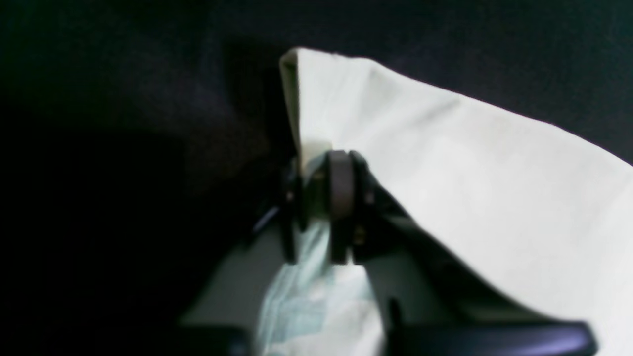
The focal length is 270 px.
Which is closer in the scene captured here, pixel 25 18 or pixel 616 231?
pixel 25 18

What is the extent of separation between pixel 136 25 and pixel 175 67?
20mm

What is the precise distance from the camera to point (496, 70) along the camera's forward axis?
123 millimetres

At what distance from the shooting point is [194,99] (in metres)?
0.105

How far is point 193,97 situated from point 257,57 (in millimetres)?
30

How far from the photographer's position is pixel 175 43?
101 millimetres

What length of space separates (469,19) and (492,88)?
3.3 centimetres

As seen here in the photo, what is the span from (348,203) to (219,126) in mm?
61

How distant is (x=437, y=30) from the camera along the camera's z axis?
0.116m

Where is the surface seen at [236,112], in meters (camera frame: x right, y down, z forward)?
(-0.034, -0.028, 0.108)

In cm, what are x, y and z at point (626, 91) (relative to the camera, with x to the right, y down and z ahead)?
(15.6, -4.6, 13.4)

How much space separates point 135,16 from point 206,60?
0.029 metres

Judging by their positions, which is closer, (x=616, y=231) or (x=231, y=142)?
(x=231, y=142)

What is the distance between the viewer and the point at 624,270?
15.5 cm

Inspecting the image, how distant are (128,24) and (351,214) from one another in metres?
0.107

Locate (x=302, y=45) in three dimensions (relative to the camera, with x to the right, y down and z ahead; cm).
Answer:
(-0.8, -5.5, 10.8)

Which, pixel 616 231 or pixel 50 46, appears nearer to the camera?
pixel 50 46

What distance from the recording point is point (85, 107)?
101 mm

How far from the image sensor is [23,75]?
96mm

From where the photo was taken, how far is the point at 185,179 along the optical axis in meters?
0.109

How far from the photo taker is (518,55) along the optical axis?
124 mm
